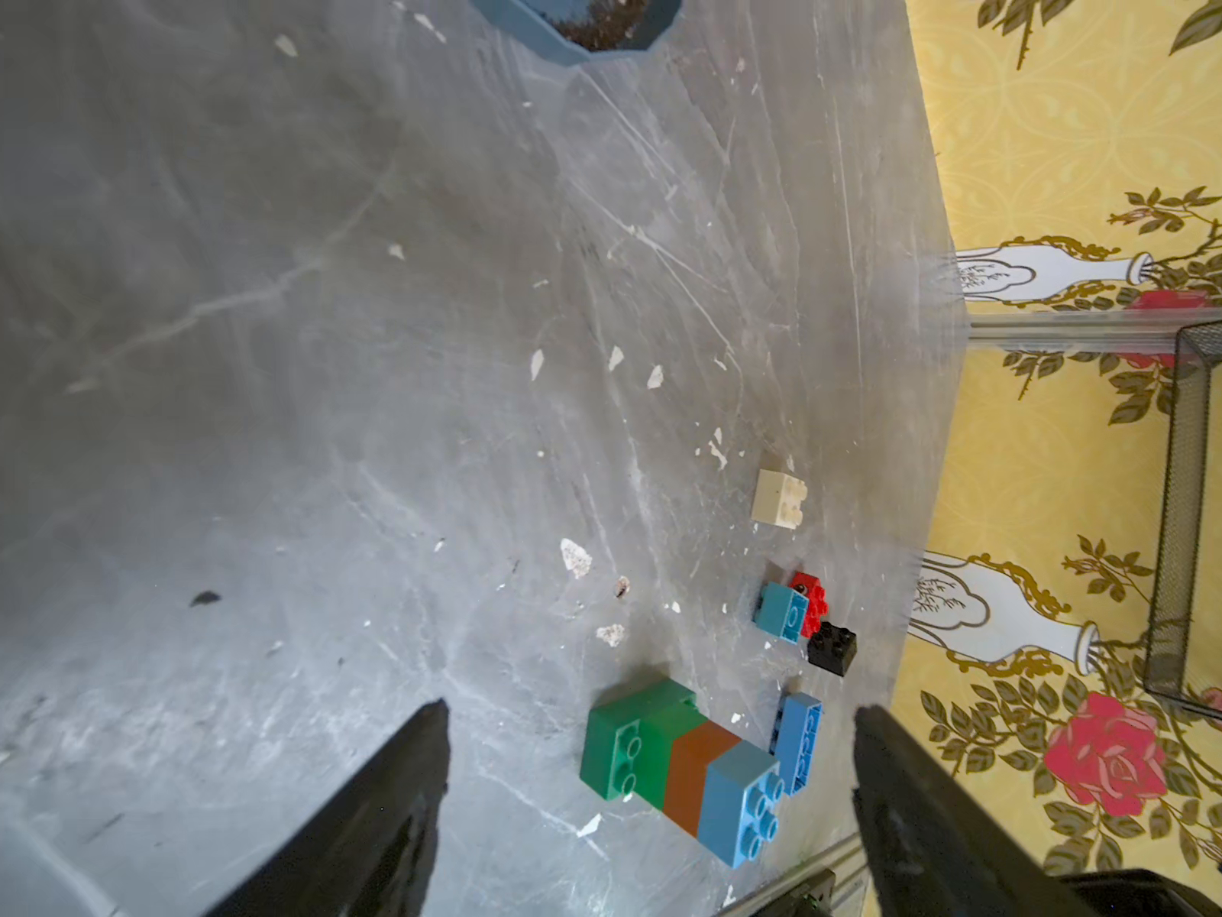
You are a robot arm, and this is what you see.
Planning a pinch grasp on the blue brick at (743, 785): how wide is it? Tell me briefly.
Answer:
Probably around 2.9 centimetres.
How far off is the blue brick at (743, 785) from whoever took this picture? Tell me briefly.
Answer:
Somewhere near 21.1 centimetres.
